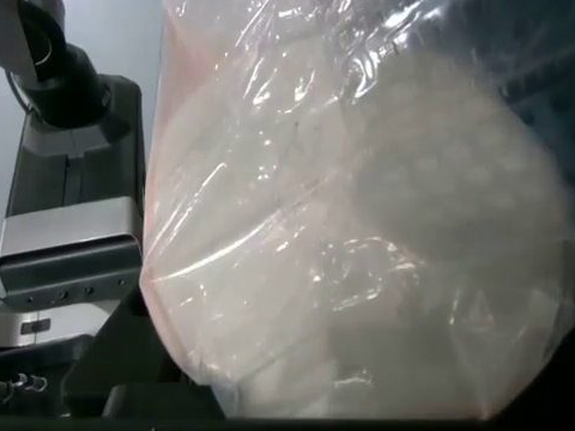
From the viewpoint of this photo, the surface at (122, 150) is 45.1 cm away.
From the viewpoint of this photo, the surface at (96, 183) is 42.6 cm away.
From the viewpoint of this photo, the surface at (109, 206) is 39.6 cm away.
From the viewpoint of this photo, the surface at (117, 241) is 38.3 cm away.
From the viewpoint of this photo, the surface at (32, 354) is 34.9 cm away.
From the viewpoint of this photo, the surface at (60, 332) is 35.3 cm away.
